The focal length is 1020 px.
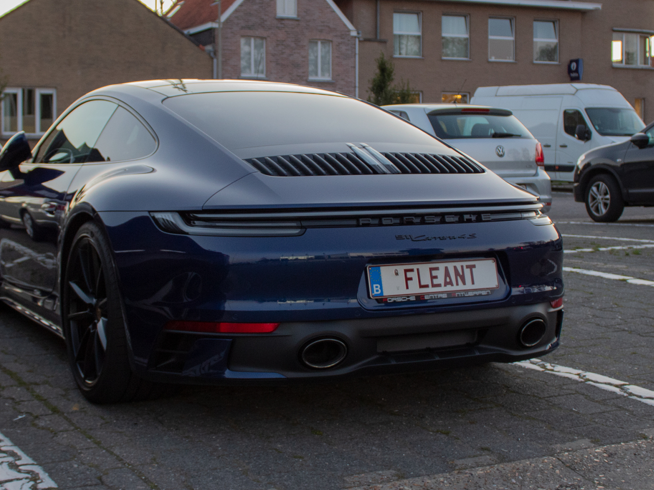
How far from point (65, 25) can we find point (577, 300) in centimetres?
3444

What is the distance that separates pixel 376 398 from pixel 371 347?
818 mm

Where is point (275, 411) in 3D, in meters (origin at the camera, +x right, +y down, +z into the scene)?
(-0.21, 0.68, 4.19)

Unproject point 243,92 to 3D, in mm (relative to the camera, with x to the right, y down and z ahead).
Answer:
(-394, -719, 4772)

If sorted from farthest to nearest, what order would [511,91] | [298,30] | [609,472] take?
[298,30]
[511,91]
[609,472]

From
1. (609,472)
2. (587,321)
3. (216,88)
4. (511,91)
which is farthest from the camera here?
(511,91)

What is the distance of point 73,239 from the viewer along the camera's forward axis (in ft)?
14.2

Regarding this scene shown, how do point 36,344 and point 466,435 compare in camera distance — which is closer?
point 466,435

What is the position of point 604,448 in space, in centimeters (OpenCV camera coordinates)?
(97, 71, 362)

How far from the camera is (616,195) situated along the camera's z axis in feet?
45.7

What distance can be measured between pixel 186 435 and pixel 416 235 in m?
1.15

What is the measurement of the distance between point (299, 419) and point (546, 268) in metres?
1.14

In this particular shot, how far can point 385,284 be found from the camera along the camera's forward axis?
3.62 meters

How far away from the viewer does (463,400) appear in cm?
435

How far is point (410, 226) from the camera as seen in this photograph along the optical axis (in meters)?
3.71

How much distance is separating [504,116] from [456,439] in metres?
9.33

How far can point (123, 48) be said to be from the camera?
3914 cm

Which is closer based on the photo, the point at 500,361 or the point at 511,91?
the point at 500,361

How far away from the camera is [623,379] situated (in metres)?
4.69

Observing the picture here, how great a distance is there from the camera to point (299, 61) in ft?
134

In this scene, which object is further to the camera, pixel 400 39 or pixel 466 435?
pixel 400 39

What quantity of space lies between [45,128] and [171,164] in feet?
119

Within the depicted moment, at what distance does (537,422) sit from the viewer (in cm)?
401
